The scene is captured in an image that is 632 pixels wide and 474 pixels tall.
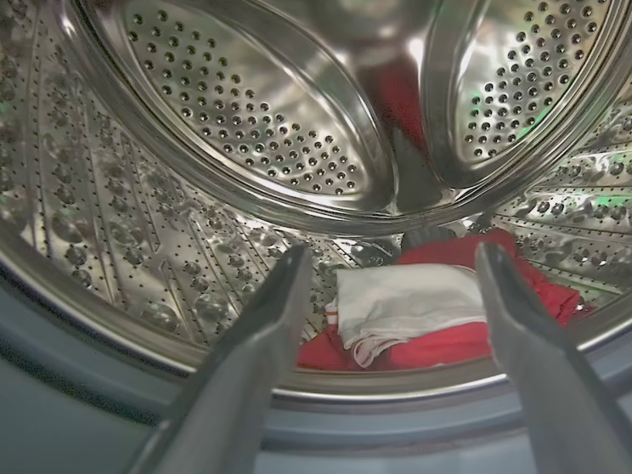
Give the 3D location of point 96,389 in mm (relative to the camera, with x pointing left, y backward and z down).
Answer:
(83, -179, 59)

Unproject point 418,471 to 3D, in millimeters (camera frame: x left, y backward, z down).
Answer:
(-48, -193, 113)

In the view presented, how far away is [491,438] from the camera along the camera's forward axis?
19.5 cm

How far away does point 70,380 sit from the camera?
17.4 cm

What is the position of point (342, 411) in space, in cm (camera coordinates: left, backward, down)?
(-1.4, -22.0, 9.1)

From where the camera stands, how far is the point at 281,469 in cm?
19.3

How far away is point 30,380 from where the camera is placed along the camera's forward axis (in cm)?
16.2

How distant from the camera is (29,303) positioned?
170 millimetres

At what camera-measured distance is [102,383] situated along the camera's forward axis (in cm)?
18.0

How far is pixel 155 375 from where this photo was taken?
0.642 ft

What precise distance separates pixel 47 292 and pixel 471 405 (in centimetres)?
19.7

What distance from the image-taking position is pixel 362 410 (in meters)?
0.219

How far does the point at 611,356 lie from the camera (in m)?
0.179
